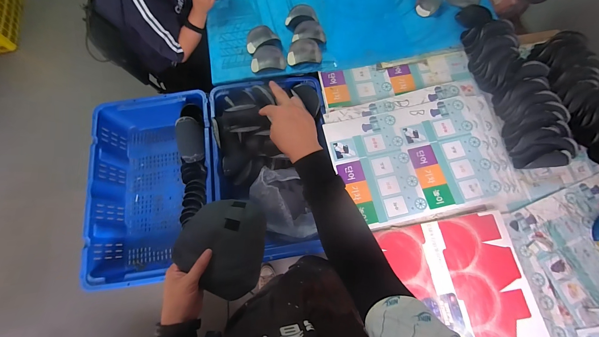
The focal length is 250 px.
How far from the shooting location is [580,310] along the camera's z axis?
802mm

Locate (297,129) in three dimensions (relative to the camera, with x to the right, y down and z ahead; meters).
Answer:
(-0.003, -0.065, 0.431)

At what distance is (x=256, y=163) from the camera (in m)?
0.96

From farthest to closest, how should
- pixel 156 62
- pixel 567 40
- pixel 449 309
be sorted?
pixel 156 62, pixel 567 40, pixel 449 309

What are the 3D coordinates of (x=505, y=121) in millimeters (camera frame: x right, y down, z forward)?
(747, -170, 925)

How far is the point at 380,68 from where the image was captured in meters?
1.03

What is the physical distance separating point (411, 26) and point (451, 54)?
207 millimetres

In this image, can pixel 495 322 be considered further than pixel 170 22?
No

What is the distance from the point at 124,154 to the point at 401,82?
47.23 inches

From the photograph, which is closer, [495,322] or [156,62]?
[495,322]

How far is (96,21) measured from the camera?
1112mm

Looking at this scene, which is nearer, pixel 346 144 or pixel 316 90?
pixel 346 144

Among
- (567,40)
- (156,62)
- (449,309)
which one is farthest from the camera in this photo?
(156,62)

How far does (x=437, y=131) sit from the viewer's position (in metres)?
0.94

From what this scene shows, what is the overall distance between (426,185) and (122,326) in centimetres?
212.0

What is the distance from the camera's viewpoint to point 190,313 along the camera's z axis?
1.492 feet

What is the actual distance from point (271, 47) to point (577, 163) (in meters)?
1.23

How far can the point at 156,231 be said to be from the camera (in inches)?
40.58

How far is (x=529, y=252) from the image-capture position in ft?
2.75

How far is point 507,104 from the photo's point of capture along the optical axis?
91.3 centimetres

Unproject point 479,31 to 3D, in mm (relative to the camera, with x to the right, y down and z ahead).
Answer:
(696, -530, 987)

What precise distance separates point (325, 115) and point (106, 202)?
0.90 metres

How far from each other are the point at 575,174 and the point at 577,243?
9.79 inches
